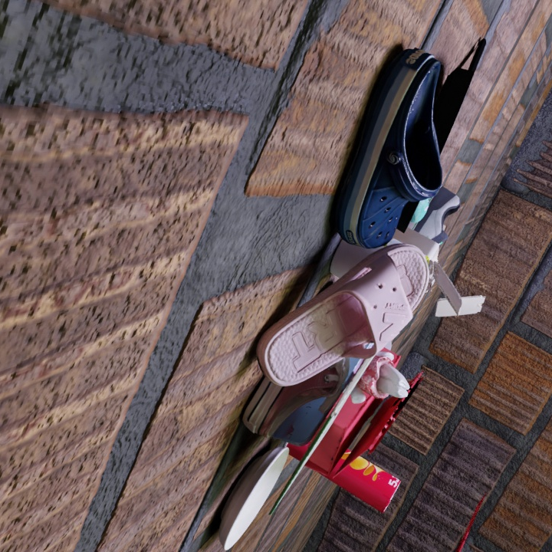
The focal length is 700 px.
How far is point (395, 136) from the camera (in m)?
0.718
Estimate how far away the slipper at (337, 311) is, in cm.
80.5
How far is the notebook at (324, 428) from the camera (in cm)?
97.0
